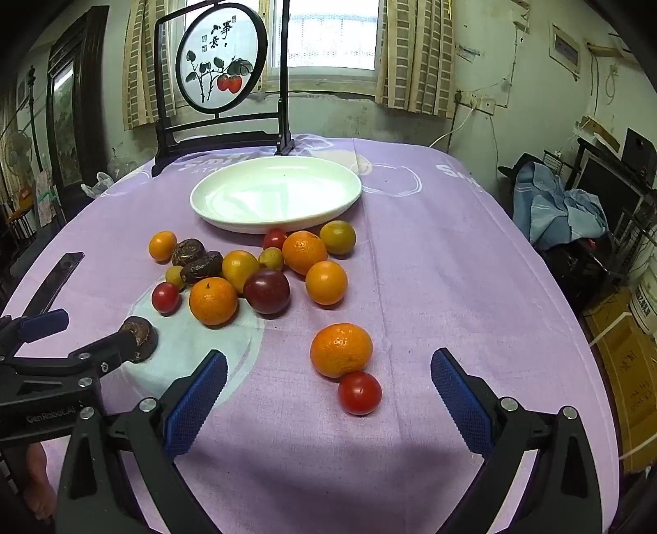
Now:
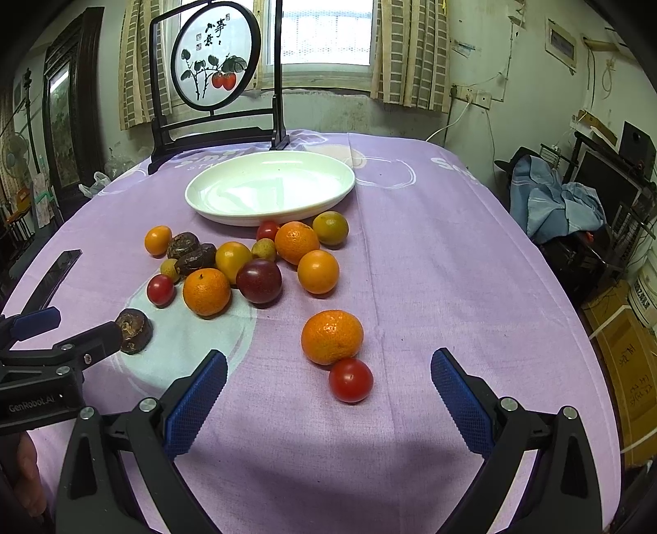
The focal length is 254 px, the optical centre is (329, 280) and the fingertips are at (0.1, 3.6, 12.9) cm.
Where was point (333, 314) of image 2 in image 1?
[343, 328]
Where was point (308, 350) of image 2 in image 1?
[317, 363]
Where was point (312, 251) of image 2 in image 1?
[320, 261]
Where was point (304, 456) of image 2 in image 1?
[312, 468]
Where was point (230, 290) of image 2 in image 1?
[237, 300]
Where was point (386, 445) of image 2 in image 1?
[392, 455]
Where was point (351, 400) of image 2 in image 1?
[360, 413]
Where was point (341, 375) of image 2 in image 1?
[350, 388]
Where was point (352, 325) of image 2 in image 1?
[362, 339]
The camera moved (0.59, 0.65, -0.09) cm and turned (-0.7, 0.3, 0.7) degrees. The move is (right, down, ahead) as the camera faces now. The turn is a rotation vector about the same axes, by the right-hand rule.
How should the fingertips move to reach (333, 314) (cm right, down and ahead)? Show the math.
Match in image 1: (343, 328)
Lens distortion: too large to triangulate
Depth by eye ≈ 16.8 cm
Right of the camera = (x - centre x) * depth / focal length = (333 - 329) * 16.8 / 254 = 0.3 cm
Down from the camera = (y - centre y) * depth / focal length = (314 - 280) * 16.8 / 254 = 2.2 cm
Offset = (right, down, depth) - fingertips = (0.3, 2.2, 16.8) - (0.1, 3.6, 12.9) = (0.2, -1.4, 3.9) cm
Would closing now pinch that exact spot? no
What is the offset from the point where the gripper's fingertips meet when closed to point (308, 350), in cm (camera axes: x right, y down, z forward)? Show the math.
Match in image 1: (317, 363)
Lens distortion: small
With the camera's turn undone = (317, 363) rotated by (0.7, -0.3, -0.7) degrees = (317, 360)
Disparity in y = 360 - 350 = 10 px
Pixels from centre = 360 - 280 = 80 px
Depth = (focal length * move down - pixels from centre * move ahead) / disparity = (254 * 0.65 - 80 * (-0.09)) / 10 = (165.1 - (-7.2)) / 10 = 172.3 / 10 = 17.2 cm
Right of the camera ≈ -1.5 cm
Down from the camera ≈ 4.9 cm
Offset = (right, down, depth) - fingertips = (-1.5, 4.9, 17.2) - (0.1, 3.6, 12.9) = (-1.6, 1.3, 4.3) cm
Would closing now pinch that exact spot? no
